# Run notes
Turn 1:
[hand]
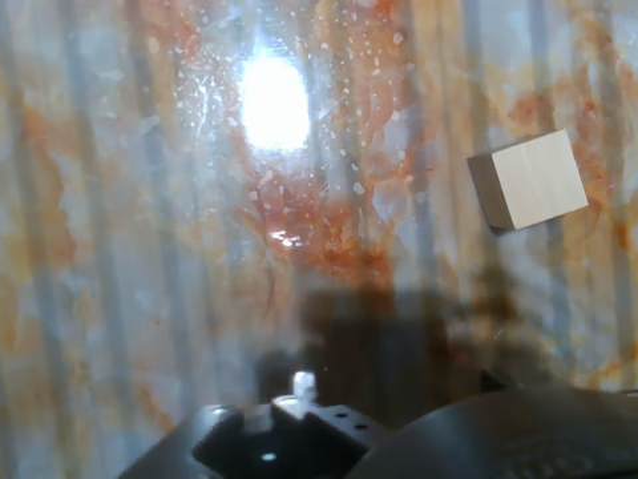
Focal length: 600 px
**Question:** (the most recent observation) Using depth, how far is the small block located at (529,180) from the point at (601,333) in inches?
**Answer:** 5.5

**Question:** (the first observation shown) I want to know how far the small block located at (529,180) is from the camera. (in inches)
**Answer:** 15.0

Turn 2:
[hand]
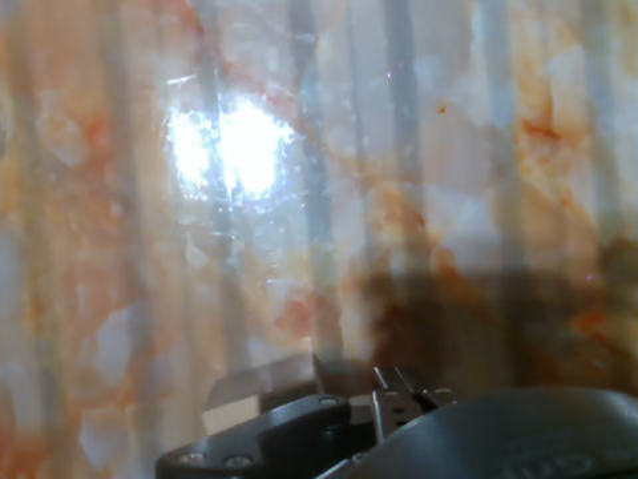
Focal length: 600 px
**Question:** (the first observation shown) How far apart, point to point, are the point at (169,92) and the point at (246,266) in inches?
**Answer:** 5.2

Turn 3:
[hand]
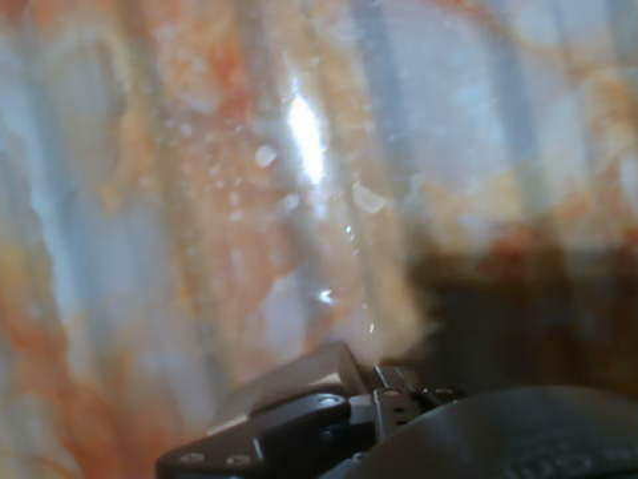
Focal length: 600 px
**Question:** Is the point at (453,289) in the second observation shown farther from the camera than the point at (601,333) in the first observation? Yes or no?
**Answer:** No

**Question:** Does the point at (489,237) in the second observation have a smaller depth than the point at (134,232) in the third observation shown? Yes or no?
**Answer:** No

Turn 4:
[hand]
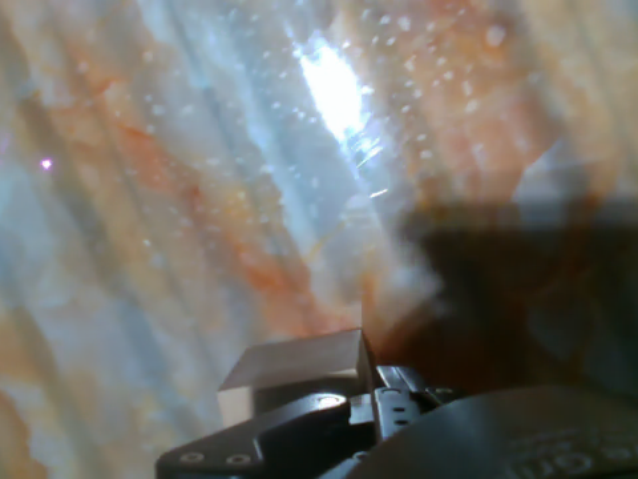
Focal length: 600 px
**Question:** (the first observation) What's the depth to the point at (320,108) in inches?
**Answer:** 16.4

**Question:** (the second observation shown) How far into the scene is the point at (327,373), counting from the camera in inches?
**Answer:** 11.4

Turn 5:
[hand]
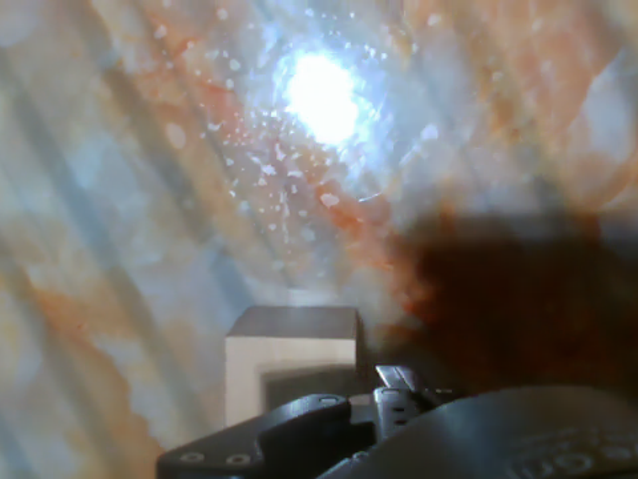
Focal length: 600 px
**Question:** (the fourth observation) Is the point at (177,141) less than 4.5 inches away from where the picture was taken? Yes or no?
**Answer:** No

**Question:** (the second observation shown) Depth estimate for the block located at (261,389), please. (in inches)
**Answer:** 10.2

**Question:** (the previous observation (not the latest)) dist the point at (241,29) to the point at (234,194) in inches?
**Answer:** 2.5

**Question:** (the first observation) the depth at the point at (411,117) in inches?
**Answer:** 16.6

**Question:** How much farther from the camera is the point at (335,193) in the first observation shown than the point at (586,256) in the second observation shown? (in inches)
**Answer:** 5.2

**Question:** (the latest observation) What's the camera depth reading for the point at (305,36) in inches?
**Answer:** 9.8

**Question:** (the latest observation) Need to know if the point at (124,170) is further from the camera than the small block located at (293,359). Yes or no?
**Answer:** Yes

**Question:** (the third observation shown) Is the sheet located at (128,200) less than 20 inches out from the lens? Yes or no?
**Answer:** Yes

